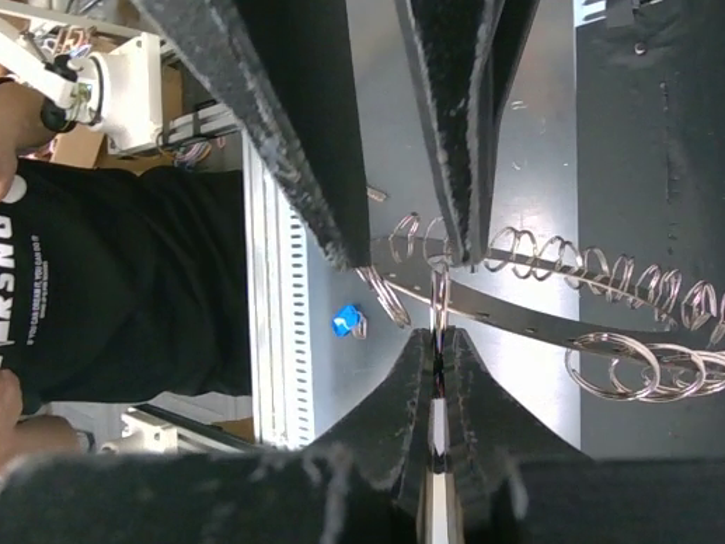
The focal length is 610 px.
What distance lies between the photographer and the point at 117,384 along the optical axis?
0.967 metres

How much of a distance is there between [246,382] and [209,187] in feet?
1.069

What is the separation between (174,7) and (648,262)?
372mm

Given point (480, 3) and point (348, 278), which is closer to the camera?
point (480, 3)

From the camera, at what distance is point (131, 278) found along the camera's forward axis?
2.963 ft

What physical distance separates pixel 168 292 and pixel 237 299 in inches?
3.99

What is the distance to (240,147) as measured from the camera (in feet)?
2.628

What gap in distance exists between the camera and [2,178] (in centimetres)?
82.9

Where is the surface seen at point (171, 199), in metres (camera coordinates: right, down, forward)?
(-0.289, -0.112, 0.979)

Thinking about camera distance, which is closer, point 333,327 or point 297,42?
point 297,42

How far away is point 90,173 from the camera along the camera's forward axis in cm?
96.1

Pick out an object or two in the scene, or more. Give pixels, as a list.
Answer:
- dangling keyring (620,363)

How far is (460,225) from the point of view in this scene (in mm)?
108

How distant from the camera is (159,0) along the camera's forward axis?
0.283 feet

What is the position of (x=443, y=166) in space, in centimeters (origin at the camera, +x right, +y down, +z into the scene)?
(1.4, -1.7, 9.8)

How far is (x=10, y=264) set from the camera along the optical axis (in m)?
0.828

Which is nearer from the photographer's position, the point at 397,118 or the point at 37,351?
the point at 397,118

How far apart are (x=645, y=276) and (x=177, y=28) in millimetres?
364
